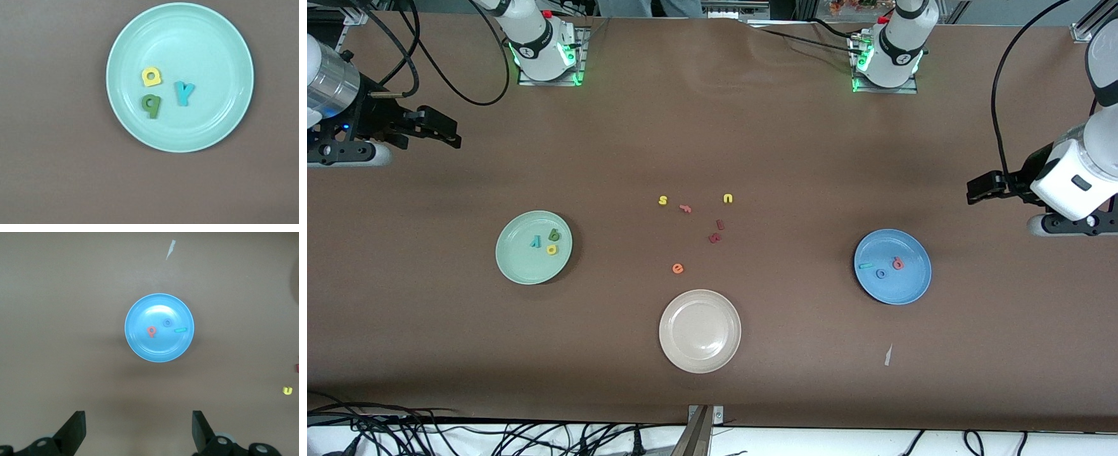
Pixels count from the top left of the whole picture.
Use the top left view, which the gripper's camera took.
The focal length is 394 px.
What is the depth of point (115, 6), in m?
0.53
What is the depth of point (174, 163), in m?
0.58
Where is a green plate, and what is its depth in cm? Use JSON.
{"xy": [201, 35], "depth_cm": 53.0}
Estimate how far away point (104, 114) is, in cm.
57.0
